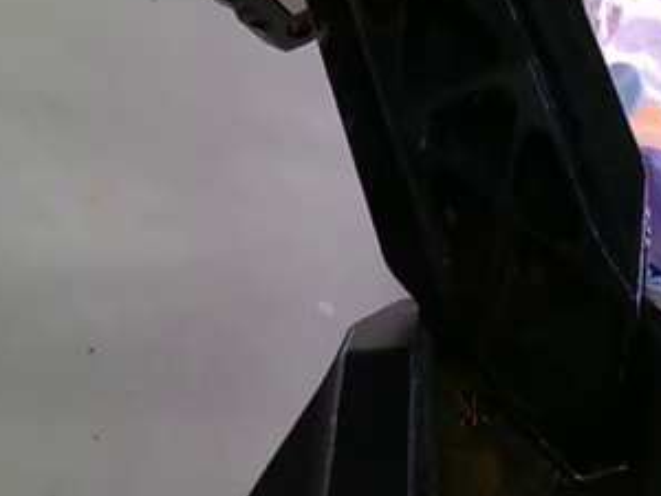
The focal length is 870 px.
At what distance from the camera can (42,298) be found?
0.699ft

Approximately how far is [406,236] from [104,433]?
13.7 cm

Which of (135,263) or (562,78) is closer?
(562,78)

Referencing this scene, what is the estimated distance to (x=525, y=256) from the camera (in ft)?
0.28

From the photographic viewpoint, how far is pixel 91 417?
0.20m

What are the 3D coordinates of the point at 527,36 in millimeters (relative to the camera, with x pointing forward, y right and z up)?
(85, 19, 21)

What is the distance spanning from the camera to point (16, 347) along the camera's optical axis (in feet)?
0.66

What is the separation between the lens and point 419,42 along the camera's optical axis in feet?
0.29

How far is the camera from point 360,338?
0.280 ft

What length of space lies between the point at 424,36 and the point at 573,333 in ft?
0.11

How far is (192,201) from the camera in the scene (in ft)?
0.85

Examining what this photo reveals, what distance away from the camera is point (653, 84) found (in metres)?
0.34

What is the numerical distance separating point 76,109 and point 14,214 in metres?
0.04

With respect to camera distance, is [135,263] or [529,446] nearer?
[529,446]

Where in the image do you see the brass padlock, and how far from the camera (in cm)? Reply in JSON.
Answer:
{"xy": [505, 455], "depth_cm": 8.7}

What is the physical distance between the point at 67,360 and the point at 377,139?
142 millimetres

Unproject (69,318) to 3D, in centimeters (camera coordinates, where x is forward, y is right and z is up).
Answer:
(21.5, -6.3, -1.7)

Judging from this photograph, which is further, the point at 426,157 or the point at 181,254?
the point at 181,254
